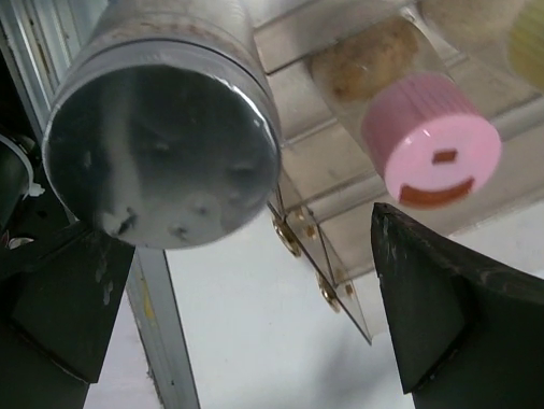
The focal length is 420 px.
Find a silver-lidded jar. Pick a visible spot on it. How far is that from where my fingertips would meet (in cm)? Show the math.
Where the fingertips would meet: pixel (251, 210), depth ≈ 14.9 cm
Silver-lidded jar: pixel (161, 151), depth ≈ 10.0 cm
Forward = object depth − fingertip depth = 10.0 − 14.9 = -4.9 cm
Right of the fingertips ≈ -1.9 cm
Down from the fingertips ≈ -2.0 cm
Total distance = √(forward² + right² + down²) = √((-4.9)² + (-1.9)² + (-2.0)²) = 5.6 cm
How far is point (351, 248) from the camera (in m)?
0.35
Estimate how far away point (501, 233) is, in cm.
36.7
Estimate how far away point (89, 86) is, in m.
0.09
